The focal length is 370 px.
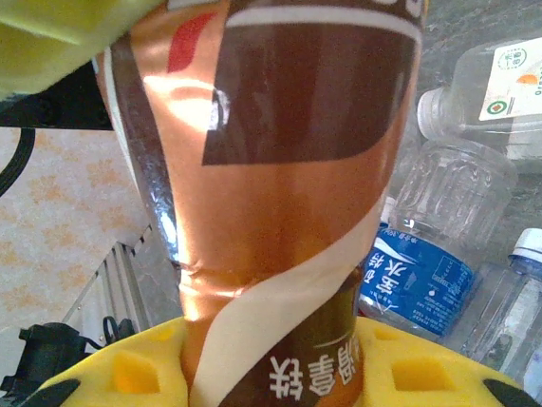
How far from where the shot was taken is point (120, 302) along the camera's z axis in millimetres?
602

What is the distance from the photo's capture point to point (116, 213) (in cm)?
70.8

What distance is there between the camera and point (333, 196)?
0.183 feet

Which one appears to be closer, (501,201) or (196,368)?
(196,368)

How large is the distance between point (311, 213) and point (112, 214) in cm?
71.9

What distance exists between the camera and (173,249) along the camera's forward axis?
2.52 inches

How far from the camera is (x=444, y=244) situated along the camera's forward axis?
222mm

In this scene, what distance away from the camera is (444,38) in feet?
1.186

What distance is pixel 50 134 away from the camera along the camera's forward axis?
0.605 meters

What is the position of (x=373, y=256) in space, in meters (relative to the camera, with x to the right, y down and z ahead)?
(0.066, 0.034, 0.236)

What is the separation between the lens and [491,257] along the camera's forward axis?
0.246m

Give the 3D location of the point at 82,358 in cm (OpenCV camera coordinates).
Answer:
(-22.0, 18.0, 43.6)

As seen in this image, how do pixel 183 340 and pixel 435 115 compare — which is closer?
pixel 183 340

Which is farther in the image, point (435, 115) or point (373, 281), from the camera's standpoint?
point (435, 115)

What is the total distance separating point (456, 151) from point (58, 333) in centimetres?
44.5

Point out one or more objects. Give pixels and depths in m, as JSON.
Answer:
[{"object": "bottle", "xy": [285, 192], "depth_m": 0.054}]

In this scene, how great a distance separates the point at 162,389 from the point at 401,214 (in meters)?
0.213

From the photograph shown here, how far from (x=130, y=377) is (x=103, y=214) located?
2.259ft
